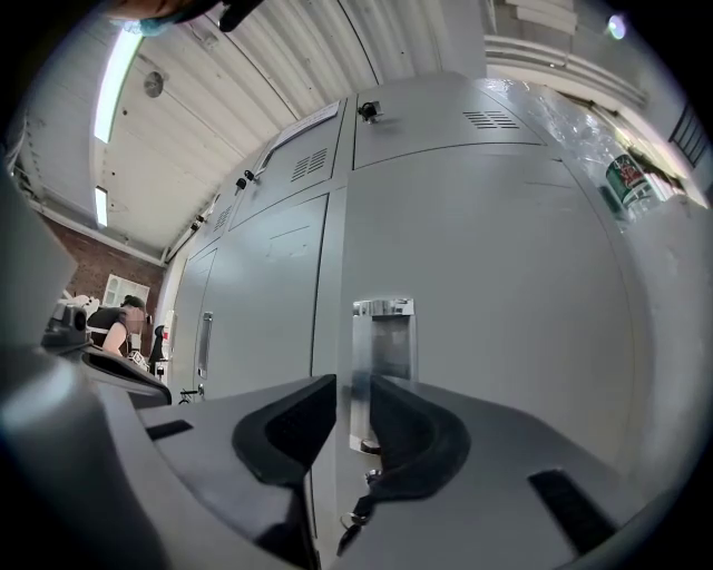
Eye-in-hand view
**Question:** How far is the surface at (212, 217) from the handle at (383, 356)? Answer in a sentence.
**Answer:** It's about 23.5 inches.

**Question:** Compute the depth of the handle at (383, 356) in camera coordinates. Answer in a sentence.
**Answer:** It's 4.7 inches away.

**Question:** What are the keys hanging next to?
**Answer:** The grey cabinet door

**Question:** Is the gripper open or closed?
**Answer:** The gripper is slightly open, with a narrow gap between its jaws.

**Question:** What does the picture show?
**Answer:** A fisheye view of a gripper in front of grey metal cabinets in a room with a white ceiling, with a person in the background.

